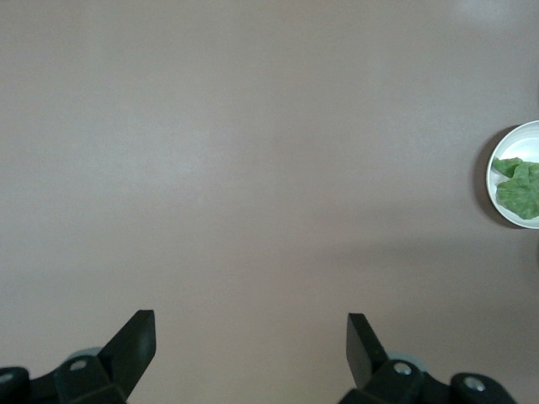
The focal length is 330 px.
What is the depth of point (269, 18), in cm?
59.5
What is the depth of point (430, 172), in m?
0.616
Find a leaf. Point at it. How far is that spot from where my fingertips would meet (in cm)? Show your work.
Where the fingertips would meet: pixel (251, 329), depth ~ 16.4 cm
Leaf: pixel (517, 194), depth ~ 60.2 cm
Ahead = object depth - fingertip depth = 60.2 - 16.4 = 43.8 cm
Right of the fingertips ~ 46.7 cm
Down from the fingertips ~ -8.4 cm
Total distance = sqrt(ahead**2 + right**2 + down**2) = sqrt(43.8**2 + 46.7**2 + (-8.4)**2) = 64.6 cm
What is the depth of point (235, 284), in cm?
64.0
